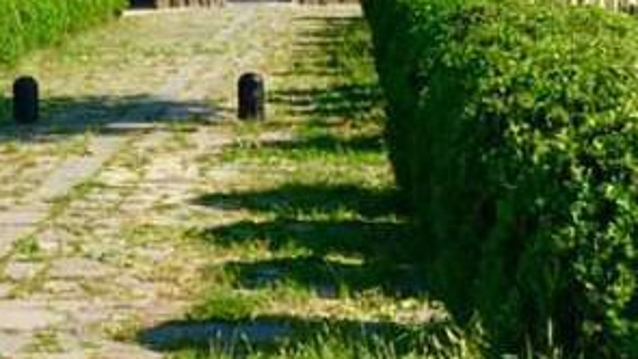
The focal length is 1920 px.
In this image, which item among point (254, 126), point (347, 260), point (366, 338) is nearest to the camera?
point (366, 338)

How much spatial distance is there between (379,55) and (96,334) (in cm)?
981

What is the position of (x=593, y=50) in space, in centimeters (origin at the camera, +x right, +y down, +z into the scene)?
(109, -51, 774)

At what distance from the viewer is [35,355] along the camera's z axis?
8.44m

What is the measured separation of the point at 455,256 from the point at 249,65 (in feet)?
62.0

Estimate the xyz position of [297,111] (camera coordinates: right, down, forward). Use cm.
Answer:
(-22, -70, 1978)

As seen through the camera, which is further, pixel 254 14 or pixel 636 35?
pixel 254 14

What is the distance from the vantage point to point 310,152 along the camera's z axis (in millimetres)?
16034

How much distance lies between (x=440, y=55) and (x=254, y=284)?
1544mm

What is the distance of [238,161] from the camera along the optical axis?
15.8 meters

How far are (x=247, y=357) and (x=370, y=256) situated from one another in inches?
108

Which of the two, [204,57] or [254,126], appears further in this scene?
[204,57]

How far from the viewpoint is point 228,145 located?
55.3 ft

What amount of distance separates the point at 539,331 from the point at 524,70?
75.0 inches

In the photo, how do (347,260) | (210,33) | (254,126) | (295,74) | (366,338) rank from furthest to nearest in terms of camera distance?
(210,33), (295,74), (254,126), (347,260), (366,338)

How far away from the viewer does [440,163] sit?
8197mm

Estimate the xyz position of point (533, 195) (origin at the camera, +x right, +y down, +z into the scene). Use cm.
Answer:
(66, 5, 603)

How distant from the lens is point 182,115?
19.8 meters

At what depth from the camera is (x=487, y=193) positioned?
22.4 feet

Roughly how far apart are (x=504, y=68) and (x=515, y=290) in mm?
2035

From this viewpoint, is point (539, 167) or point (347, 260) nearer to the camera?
point (539, 167)

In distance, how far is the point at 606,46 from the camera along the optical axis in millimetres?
8013

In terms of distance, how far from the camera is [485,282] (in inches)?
256
